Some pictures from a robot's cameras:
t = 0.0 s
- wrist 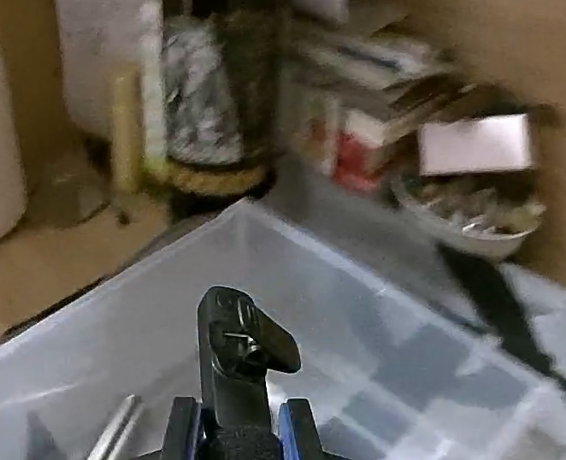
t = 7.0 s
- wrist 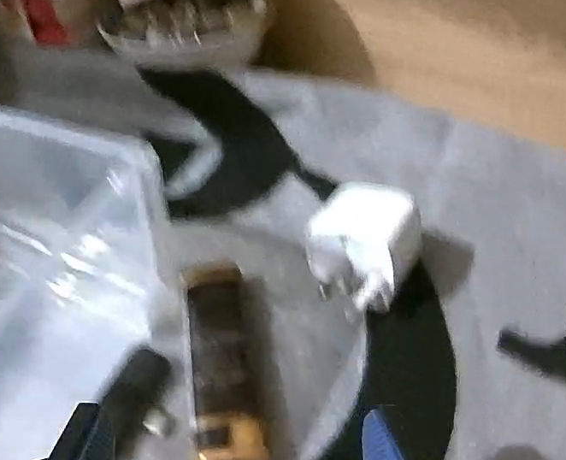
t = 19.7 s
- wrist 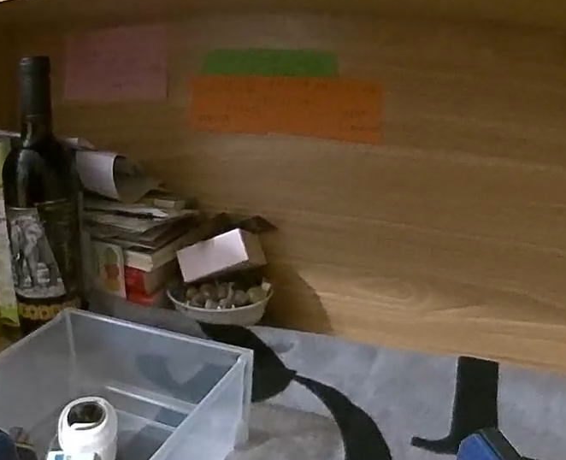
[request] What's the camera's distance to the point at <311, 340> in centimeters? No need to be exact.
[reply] roughly 52 centimeters
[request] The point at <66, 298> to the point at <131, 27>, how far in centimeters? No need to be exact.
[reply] roughly 32 centimeters
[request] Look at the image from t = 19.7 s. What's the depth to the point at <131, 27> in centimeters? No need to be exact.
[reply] roughly 57 centimeters
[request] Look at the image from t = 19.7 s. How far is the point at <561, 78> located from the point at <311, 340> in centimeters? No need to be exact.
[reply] roughly 37 centimeters
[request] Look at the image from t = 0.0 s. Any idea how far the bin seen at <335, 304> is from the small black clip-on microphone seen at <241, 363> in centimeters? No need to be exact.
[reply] roughly 12 centimeters
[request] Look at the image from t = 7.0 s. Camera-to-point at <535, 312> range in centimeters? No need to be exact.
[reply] roughly 20 centimeters
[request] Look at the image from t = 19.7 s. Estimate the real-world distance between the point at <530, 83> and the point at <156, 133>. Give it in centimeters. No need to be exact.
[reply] roughly 41 centimeters
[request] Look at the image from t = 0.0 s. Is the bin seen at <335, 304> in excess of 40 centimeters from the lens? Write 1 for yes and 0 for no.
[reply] 0
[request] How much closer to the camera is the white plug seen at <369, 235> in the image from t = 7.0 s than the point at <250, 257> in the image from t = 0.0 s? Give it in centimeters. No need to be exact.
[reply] 7 centimeters
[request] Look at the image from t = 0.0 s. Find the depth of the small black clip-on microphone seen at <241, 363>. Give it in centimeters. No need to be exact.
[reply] roughly 13 centimeters
